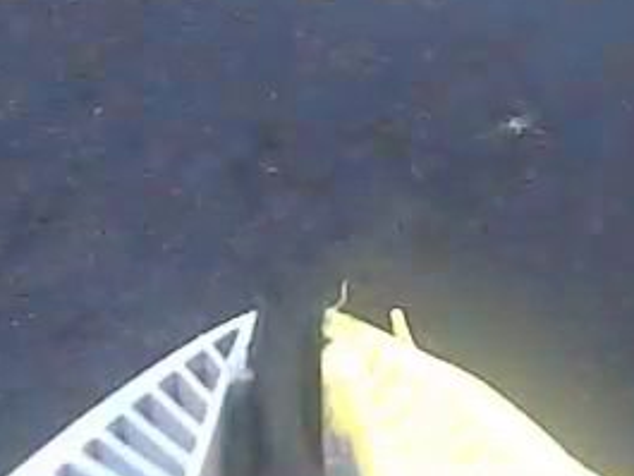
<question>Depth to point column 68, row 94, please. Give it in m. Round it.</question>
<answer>0.26 metres</answer>
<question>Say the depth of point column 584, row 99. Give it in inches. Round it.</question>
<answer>12 inches</answer>
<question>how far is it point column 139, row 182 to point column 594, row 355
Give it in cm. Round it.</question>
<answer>11 centimetres</answer>
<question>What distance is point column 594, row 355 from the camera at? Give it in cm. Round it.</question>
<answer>24 centimetres</answer>
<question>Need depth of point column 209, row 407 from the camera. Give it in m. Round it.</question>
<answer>0.11 metres</answer>
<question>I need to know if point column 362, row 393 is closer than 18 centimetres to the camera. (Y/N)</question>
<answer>Y</answer>
